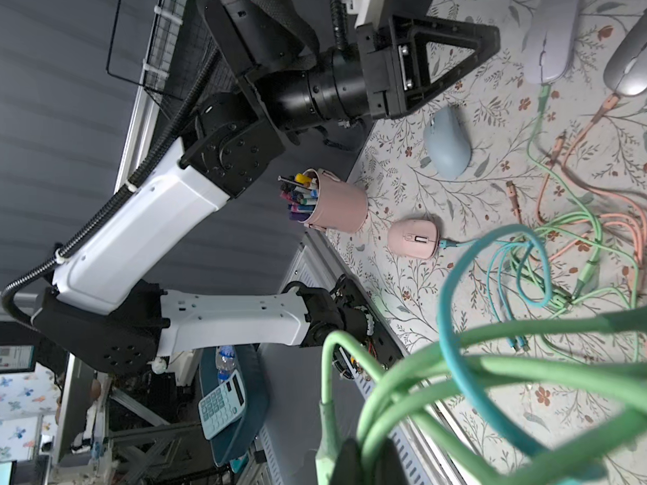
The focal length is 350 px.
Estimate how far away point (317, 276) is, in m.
0.81
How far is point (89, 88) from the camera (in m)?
0.52
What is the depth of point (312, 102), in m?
0.30
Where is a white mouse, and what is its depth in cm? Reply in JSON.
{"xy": [547, 53], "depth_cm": 43.9}
